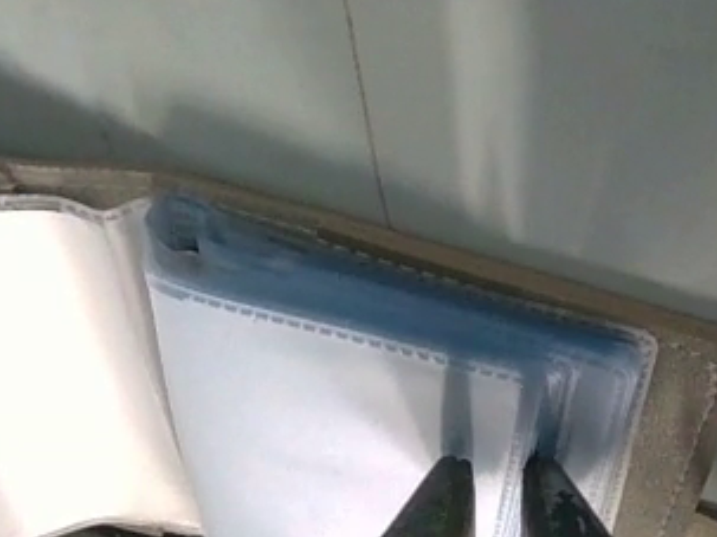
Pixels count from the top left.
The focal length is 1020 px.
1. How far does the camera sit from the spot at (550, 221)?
about 12.0cm
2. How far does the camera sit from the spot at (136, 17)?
about 12.7cm
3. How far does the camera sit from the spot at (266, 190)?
about 13.8cm
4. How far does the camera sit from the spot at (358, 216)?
about 13.4cm
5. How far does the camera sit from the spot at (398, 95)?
about 11.7cm
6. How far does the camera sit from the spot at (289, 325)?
about 13.6cm
